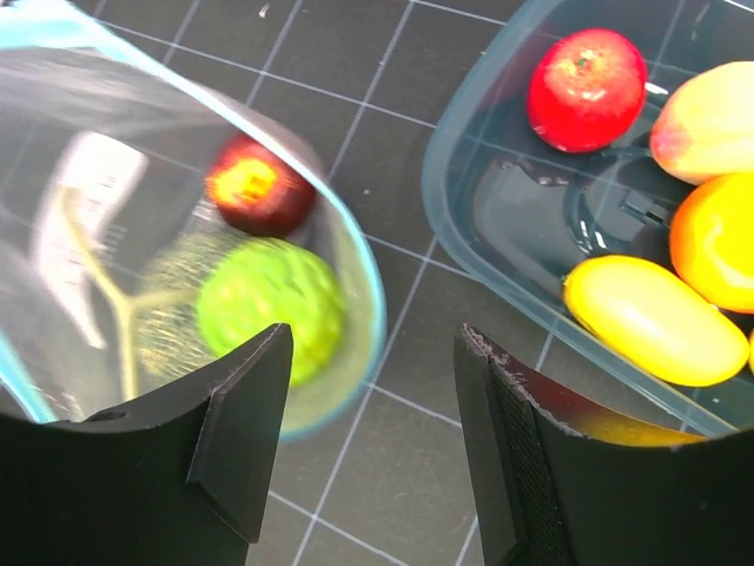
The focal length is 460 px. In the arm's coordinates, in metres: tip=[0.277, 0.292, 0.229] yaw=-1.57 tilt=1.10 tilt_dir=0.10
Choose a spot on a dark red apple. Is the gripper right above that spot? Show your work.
Dark red apple: at (584, 100)
Spot straight below the gripper: (425, 366)
Offset right in the image ≈ 0.114 m
Offset up in the image ≈ 0.171 m
Image right, in the arm's axes = (cos(yaw), sin(yaw)) = (cos(-1.57), sin(-1.57)) = (0.001, -1.000)
Image up, in the arm's axes = (-sin(yaw), cos(yaw)) = (1.000, 0.001)
Move = offset right * image right + offset up * image up = 0.114 * (0.001, -1.000) + 0.171 * (1.000, 0.001) = (0.171, -0.114) m
New position = tip + move = (0.277, 0.292) + (0.171, -0.114) = (0.448, 0.178) m
Length of the move = sqrt(0.171^2 + (-0.114)^2) = 0.206 m
Lined up (within 0.02 m)? 0.206 >= 0.02, so no
